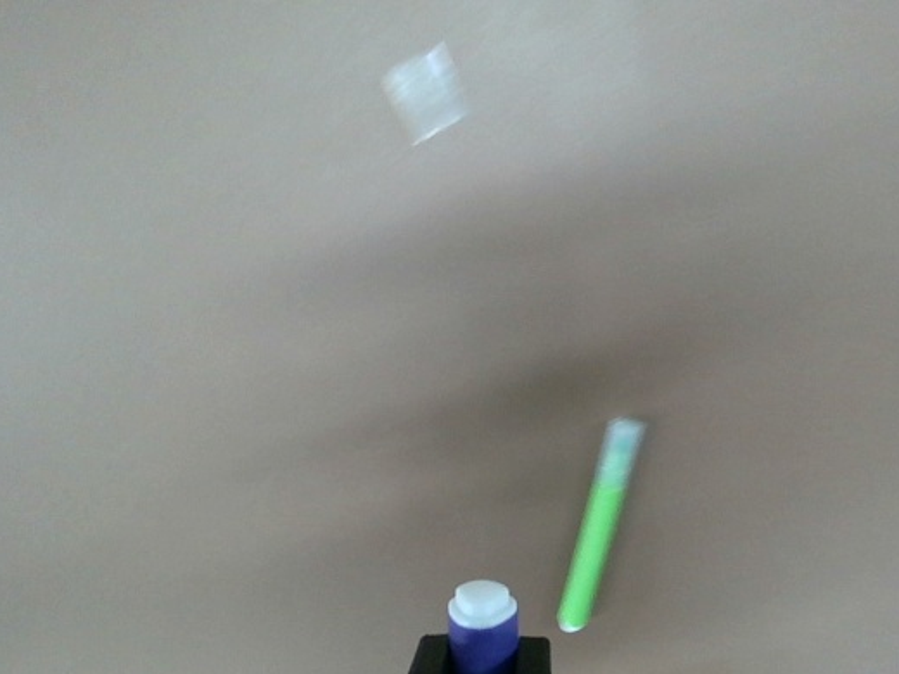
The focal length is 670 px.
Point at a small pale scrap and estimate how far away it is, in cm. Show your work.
Pixel: (424, 85)
Edges: (397, 110), (458, 79)
Span in the image = sqrt((458 - 397)^2 + (110 - 79)^2) = 68 px
True span: about 2.9 cm
Distance from the camera = focal length * true span / span in the image = 670 * 2.9 / 68 = 28.6 cm
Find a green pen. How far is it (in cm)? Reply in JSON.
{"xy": [624, 432], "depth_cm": 34.2}
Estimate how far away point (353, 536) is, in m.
0.370
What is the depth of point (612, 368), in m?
0.333
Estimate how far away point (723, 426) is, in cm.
34.5
